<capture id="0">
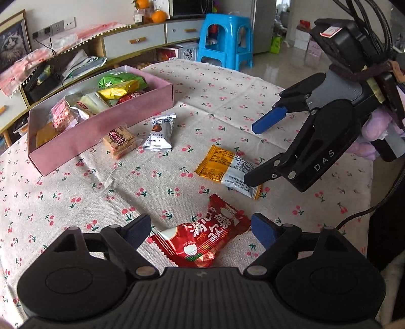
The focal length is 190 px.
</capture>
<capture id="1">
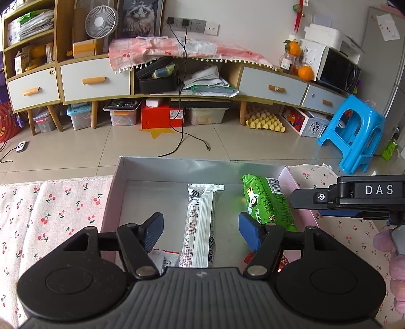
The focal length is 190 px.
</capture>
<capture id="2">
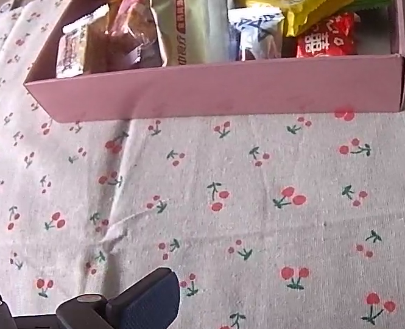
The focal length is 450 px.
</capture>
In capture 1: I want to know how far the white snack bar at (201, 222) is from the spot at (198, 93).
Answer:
Best guess: 0.805 meters.
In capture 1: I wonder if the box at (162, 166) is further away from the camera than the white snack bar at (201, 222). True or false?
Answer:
True
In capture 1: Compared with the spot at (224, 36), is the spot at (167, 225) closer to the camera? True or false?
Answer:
True
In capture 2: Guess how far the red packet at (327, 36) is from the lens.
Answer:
About 0.252 meters.
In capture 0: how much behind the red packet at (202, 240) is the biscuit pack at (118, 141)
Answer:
It's 0.084 meters farther away.
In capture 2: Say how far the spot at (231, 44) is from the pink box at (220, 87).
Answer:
approx 0.033 meters
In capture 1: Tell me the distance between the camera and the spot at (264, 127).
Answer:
Looks like 1.143 meters.
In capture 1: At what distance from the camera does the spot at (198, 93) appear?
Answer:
It's roughly 0.870 meters from the lens.
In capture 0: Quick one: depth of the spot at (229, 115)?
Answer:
About 0.301 meters from the camera.
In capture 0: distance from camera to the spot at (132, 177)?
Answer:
Looks like 0.212 meters.
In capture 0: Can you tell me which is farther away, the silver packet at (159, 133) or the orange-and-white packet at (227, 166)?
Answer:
The silver packet, by depth.
